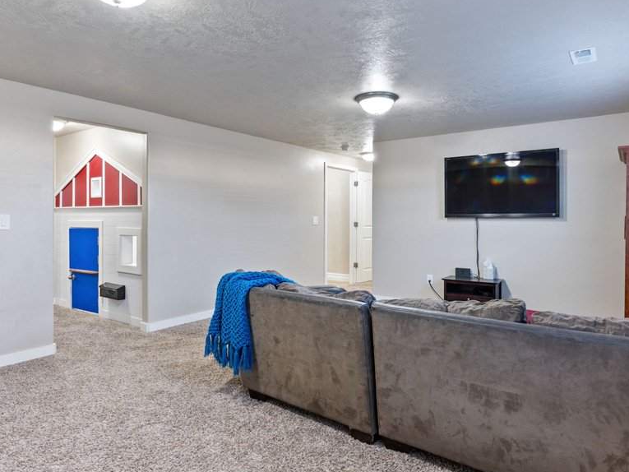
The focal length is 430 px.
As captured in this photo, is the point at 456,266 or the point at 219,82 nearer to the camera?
the point at 219,82

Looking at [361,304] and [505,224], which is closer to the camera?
[361,304]

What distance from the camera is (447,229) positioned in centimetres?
527

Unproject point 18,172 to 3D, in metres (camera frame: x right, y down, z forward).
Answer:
(-2.30, -0.50, 3.35)

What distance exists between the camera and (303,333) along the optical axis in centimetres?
228

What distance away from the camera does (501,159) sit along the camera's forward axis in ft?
15.9

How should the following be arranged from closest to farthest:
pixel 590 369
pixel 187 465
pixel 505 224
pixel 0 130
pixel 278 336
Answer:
pixel 590 369, pixel 187 465, pixel 278 336, pixel 0 130, pixel 505 224

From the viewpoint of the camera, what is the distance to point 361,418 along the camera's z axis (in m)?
2.12

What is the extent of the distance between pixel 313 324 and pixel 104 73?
2383 millimetres

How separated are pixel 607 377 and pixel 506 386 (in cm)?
34

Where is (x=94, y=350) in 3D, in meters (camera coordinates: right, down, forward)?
(-1.85, 0.97, 3.66)

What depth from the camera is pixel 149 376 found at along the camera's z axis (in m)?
3.08

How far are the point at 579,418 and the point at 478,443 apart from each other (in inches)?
16.1

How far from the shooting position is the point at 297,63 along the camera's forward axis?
2901 millimetres

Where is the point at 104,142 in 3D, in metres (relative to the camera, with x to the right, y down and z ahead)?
(-2.41, -1.07, 4.93)

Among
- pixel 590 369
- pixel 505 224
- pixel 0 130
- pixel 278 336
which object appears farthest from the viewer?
pixel 505 224

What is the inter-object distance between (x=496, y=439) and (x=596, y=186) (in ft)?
12.0

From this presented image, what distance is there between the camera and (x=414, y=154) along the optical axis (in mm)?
5488

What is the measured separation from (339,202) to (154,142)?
401cm

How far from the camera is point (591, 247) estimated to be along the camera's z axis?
174 inches

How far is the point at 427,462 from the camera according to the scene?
6.46 feet

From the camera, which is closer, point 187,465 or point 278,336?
point 187,465

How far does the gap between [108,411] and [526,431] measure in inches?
86.6
